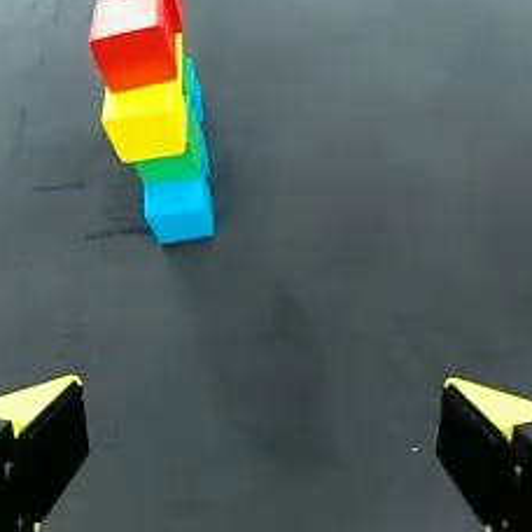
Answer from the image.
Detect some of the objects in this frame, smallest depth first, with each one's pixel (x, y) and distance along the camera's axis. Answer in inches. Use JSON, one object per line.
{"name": "yellow block", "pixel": [148, 122], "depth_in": 7.8}
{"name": "green block", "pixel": [192, 164], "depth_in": 9.2}
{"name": "blue block", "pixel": [183, 211], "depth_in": 9.5}

